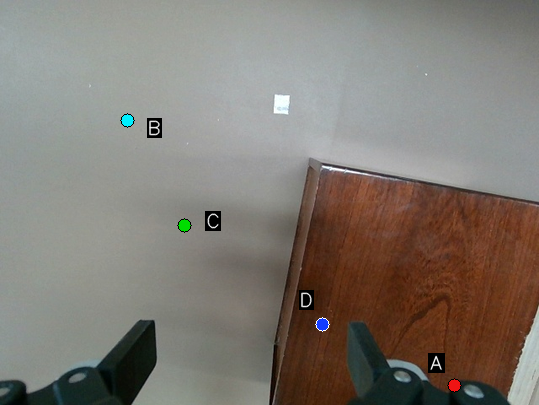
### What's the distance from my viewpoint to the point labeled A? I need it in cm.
approx. 9.7 cm

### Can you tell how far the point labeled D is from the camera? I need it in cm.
approx. 35.5 cm

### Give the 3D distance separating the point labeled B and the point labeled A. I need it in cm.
approx. 56.3 cm

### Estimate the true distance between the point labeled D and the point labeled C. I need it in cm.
approx. 30.7 cm

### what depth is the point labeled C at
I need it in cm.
approx. 56.2 cm

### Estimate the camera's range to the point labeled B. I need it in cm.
approx. 53.6 cm

